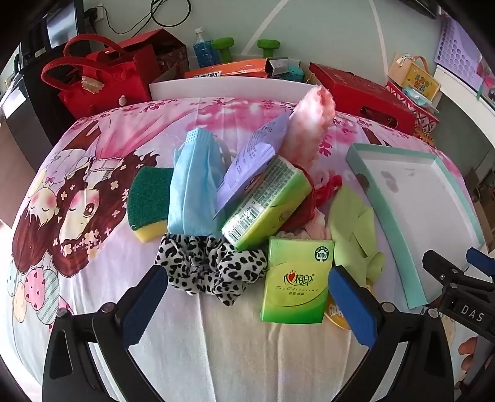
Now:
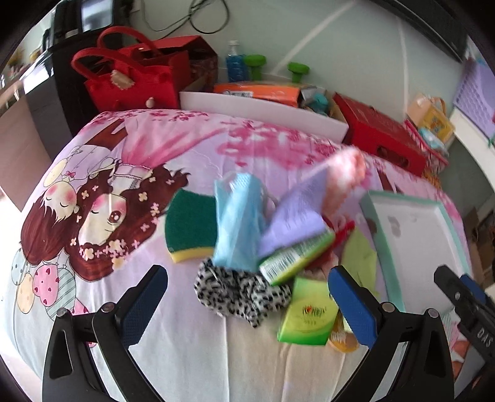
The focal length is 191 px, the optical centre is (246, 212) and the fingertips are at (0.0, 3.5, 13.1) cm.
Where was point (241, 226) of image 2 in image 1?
[191, 182]
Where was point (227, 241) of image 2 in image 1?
[178, 202]
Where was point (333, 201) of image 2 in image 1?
[305, 149]
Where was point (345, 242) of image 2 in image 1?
[332, 199]
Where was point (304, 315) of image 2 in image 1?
[286, 285]
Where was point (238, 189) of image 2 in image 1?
[187, 145]
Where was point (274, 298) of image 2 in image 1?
[242, 265]
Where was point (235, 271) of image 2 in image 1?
[201, 241]
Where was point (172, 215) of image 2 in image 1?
[134, 193]
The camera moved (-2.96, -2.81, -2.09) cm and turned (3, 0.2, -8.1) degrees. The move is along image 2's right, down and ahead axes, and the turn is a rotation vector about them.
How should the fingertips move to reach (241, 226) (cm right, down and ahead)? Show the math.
Same point in image 1: (191, 182)
Lens distortion: small
Corrected for the turn = (191, 182) rotated by (-3, -0.2, 8.1) degrees = (195, 185)
Shift in x = 195 - 241 = -46 px
Pixels from centre = 195 - 246 = -51 px
Depth = (focal length * move right - pixels from centre * move ahead) / shift = (191 * (-2.96) - (-51) * (-2.09)) / (-46) = (-565.36 - 106.59) / (-46) = -671.95 / (-46) = 14.6 cm
Right of the camera = (x - centre x) * depth / focal length = (241 - 246) * 14.6 / 191 = -0.4 cm
Down from the camera = (y - centre y) * depth / focal length = (226 - 212) * 14.6 / 191 = 1.1 cm
From the fingertips = (right, down, depth) - fingertips = (-0.4, 1.1, 14.6) - (0.0, 3.5, 13.1) = (-0.4, -2.4, 1.5) cm
Between the fingers? no
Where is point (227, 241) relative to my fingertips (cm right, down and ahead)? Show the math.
Same point in image 1: (178, 202)
Lens distortion: small
Corrected for the turn = (178, 202) rotated by (-3, -0.2, 8.1) degrees = (179, 202)
Shift in x = 179 - 227 = -48 px
Pixels from centre = 179 - 246 = -67 px
Depth = (focal length * move right - pixels from centre * move ahead) / shift = (191 * (-2.96) - (-67) * (-2.09)) / (-48) = (-565.36 - 140.03) / (-48) = -705.39 / (-48) = 14.7 cm
Right of the camera = (x - centre x) * depth / focal length = (227 - 246) * 14.7 / 191 = -1.5 cm
Down from the camera = (y - centre y) * depth / focal length = (241 - 212) * 14.7 / 191 = 2.2 cm
From the fingertips = (right, down, depth) - fingertips = (-1.5, 2.2, 14.7) - (0.0, 3.5, 13.1) = (-1.5, -1.3, 1.6) cm
Between the fingers? no
